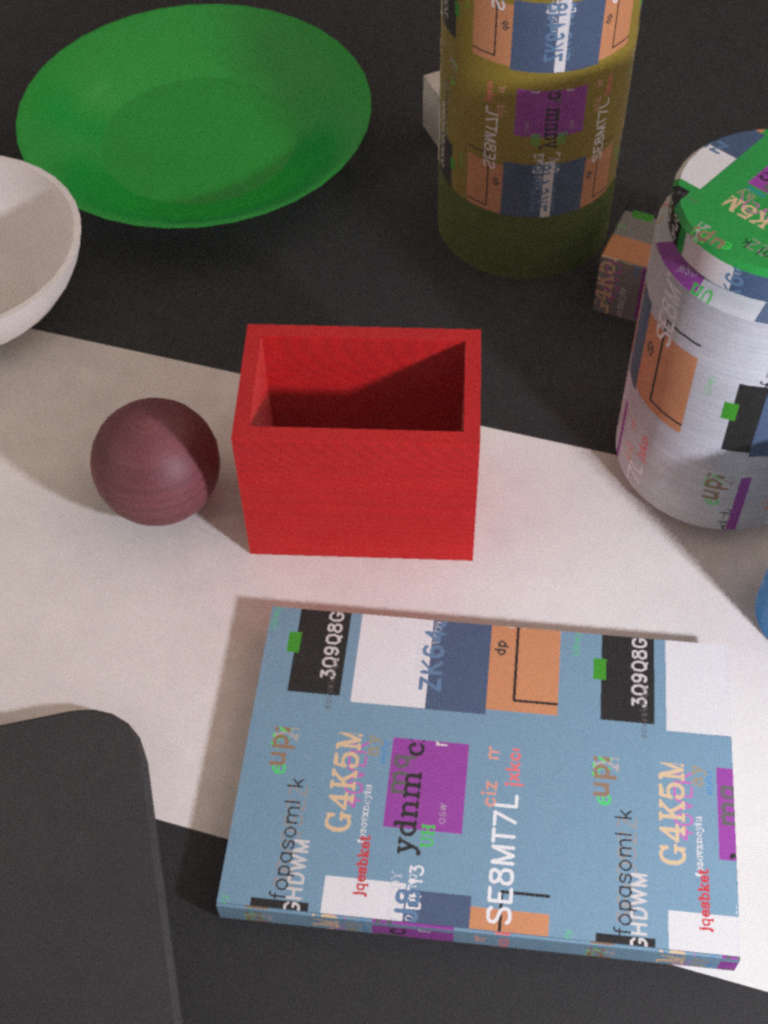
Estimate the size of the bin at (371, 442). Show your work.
True size ≈ 9.5 cm
Endpoints: (231, 439), (479, 445)
Size in pixels = √((479 − 231)² + (445 − 439)²) = 248 px
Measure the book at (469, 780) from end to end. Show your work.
True size ≈ 18.2 cm
Endpoints: (244, 757), (734, 808)
Size in pixels = √((734 − 244)² + (808 − 757)²) = 493 px
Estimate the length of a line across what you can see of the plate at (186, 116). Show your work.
True size ≈ 18.7 cm
Endpoints: (17, 116), (369, 116)
Size in pixels = 369 − 17 = 352 px
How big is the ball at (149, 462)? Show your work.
True size ≈ 5.3 cm
Endpoints: (90, 462), (220, 462)
Size in pixels = 220 − 90 = 130 px
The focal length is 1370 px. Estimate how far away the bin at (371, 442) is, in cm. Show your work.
Distance = focal length × true size ÷ size in pixels = 1370 × 9.5 ÷ 248 = 52.5 cm
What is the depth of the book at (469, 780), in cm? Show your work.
Distance = focal length × true size ÷ size in pixels = 1370 × 18.2 ÷ 493 = 50.6 cm
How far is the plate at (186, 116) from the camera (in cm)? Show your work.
Distance = focal length × true size ÷ size in pixels = 1370 × 18.7 ÷ 352 = 72.8 cm
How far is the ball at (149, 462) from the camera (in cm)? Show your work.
Distance = focal length × true size ÷ size in pixels = 1370 × 5.3 ÷ 130 = 55.9 cm
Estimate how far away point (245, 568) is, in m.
0.582
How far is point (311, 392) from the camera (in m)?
0.582
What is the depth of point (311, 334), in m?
0.555
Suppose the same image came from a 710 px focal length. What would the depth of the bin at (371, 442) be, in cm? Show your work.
Distance = focal length × true size ÷ size in pixels = 710 × 9.5 ÷ 248 = 27.2 cm
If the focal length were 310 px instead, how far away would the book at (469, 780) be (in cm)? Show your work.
Distance = focal length × true size ÷ size in pixels = 310 × 18.2 ÷ 493 = 11.4 cm
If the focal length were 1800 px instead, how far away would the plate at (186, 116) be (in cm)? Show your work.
Distance = focal length × true size ÷ size in pixels = 1800 × 18.7 ÷ 352 = 95.6 cm
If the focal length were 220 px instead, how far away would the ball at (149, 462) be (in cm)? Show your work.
Distance = focal length × true size ÷ size in pixels = 220 × 5.3 ÷ 130 = 9.0 cm
